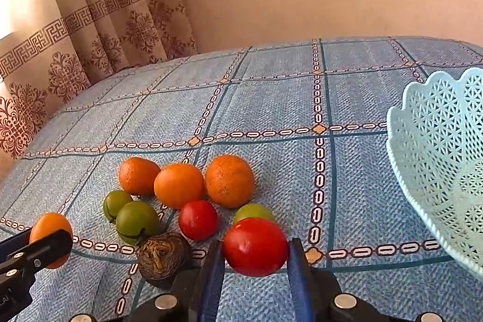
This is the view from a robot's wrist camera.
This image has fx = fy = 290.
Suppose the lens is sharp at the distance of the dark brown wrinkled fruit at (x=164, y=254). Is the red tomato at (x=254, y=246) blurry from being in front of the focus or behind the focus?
in front of the focus
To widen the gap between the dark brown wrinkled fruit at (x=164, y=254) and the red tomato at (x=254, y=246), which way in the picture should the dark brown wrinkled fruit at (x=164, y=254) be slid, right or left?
left
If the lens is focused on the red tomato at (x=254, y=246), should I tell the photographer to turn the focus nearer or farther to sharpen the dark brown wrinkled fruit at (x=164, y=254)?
farther
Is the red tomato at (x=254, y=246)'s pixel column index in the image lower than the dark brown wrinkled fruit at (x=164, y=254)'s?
no
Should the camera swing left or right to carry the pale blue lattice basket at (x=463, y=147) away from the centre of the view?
left
